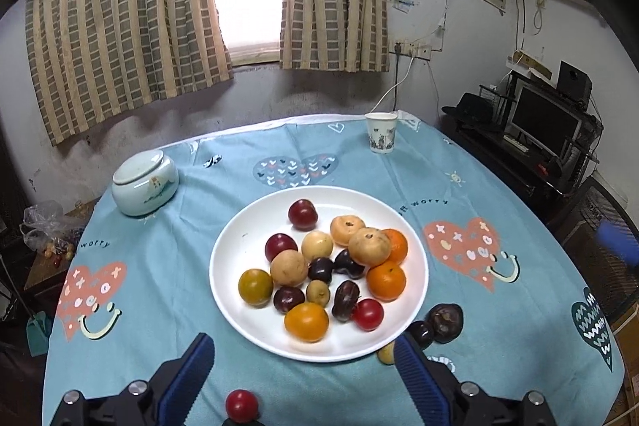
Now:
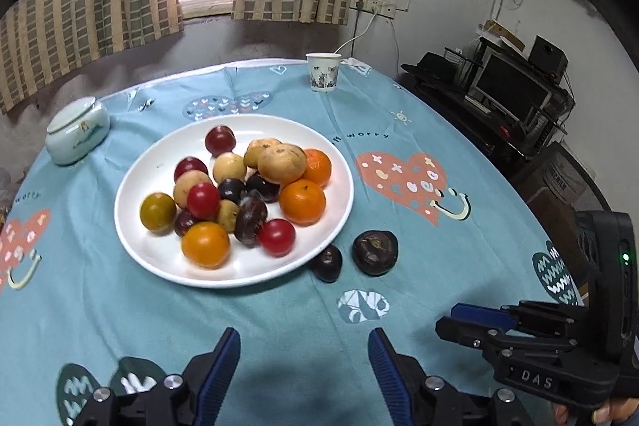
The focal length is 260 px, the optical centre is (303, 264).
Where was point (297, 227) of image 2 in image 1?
[383, 305]
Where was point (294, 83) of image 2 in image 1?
[354, 143]
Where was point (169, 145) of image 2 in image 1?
[252, 214]
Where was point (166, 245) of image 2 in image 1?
[265, 317]
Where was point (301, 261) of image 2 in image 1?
[391, 338]
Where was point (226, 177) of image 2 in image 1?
[317, 257]
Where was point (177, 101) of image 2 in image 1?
[244, 159]
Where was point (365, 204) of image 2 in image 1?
[433, 276]
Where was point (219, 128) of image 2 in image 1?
[301, 202]
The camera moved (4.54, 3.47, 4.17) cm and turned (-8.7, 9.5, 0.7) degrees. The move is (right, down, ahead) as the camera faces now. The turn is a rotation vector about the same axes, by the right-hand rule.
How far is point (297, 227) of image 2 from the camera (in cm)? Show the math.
Same point in image 1: (383, 305)
Lens distortion: small
With the camera's turn undone = (383, 305) rotated by (8.7, -9.5, -0.7) degrees = (337, 264)
Shift in x = 337 - 297 = 40 px
Pixels from centre = 337 - 303 = 34 px
Depth = (focal length * move right - pixels from centre * move ahead) / shift = (260 * 4.54 - 34 * 4.17) / 40 = (1180.4 - 141.78) / 40 = 1038.62 / 40 = 26.0 cm
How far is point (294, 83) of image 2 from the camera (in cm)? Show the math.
Same point in image 1: (354, 143)
Lens distortion: too large to triangulate
Depth ~ 45.2 cm
